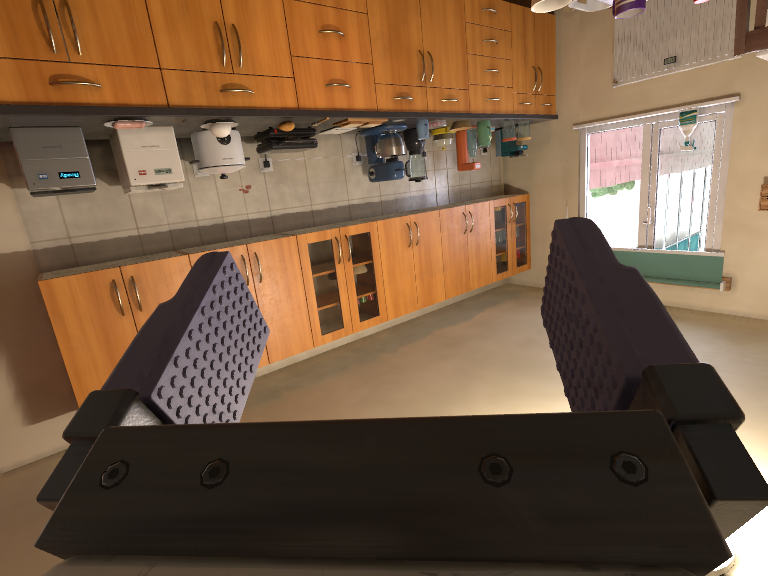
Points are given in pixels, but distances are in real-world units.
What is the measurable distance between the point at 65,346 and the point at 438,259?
2329 millimetres

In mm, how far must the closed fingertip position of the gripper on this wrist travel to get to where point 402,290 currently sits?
2850

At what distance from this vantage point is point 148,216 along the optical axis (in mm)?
2202

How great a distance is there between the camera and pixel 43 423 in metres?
2.043

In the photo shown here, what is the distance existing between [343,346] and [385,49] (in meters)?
1.968

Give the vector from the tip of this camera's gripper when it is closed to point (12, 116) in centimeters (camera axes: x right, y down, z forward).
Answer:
(-128.8, -59.2, 128.3)

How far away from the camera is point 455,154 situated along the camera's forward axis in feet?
11.721

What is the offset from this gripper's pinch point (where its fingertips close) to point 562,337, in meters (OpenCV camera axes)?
(0.046, 0.015, -0.021)

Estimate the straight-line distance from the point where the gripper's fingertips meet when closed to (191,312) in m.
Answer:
0.059

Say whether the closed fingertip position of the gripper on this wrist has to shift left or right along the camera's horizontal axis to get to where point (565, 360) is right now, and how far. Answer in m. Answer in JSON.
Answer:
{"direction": "right", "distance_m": 0.047}

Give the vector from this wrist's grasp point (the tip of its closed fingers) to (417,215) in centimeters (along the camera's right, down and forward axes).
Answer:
(24.1, -52.6, 284.1)

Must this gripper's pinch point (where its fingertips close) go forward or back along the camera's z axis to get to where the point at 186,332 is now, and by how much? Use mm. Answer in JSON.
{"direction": "back", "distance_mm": 30}

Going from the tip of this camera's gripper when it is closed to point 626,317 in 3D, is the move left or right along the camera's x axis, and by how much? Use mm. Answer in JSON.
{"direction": "right", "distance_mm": 46}

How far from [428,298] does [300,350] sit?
110.8cm

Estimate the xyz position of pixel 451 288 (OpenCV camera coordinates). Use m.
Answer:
(0.545, 0.004, 3.301)

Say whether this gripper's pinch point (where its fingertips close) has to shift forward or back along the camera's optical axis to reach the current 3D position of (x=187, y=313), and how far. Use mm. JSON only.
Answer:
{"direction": "back", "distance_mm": 25}

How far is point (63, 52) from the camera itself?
4.834 ft

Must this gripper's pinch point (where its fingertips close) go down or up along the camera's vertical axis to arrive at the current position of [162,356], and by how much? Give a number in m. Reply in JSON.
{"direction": "down", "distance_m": 0.018}

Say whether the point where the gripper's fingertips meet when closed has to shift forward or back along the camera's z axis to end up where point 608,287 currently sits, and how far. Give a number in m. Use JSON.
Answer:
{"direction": "back", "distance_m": 0.042}

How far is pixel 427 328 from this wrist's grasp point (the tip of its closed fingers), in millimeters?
3151
